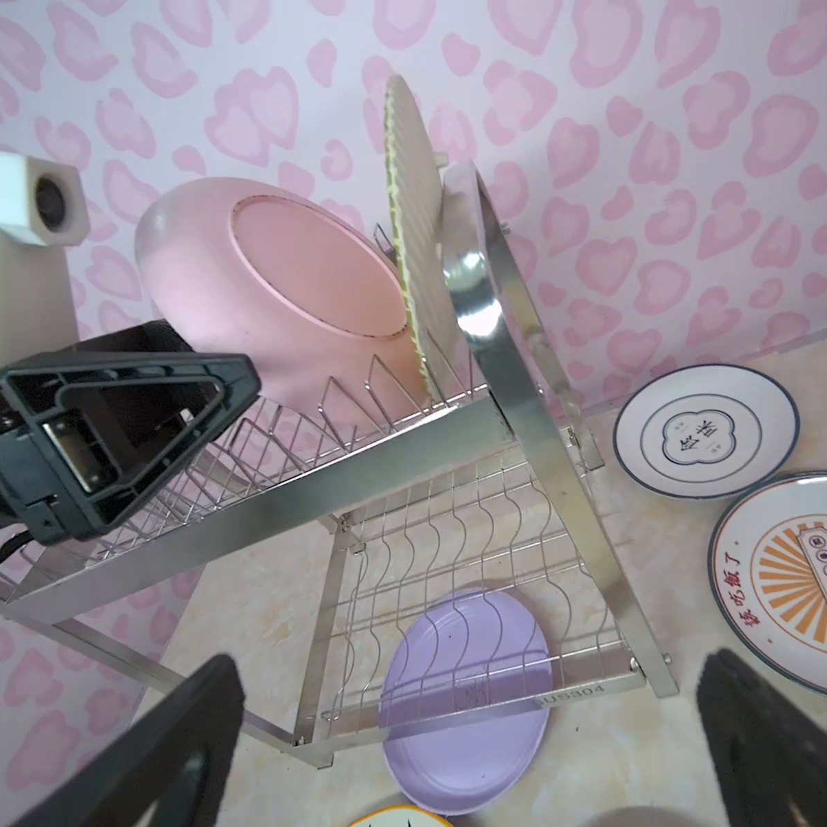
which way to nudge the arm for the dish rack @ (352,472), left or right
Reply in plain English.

Left, I think.

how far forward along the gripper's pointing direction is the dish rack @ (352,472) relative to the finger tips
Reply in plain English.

Approximately 13 centimeters.

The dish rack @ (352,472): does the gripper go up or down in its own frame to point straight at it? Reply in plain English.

Move the gripper down.

